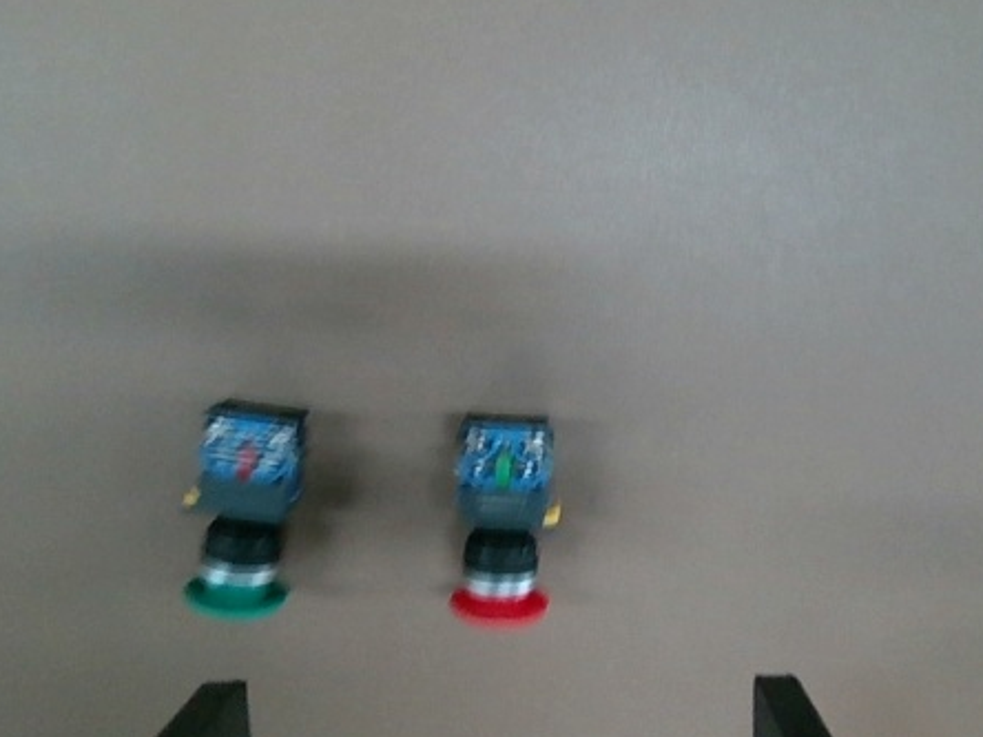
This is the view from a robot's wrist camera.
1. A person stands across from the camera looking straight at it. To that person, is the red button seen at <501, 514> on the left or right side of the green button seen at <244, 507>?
left
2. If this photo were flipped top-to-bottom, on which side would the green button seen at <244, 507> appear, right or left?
left
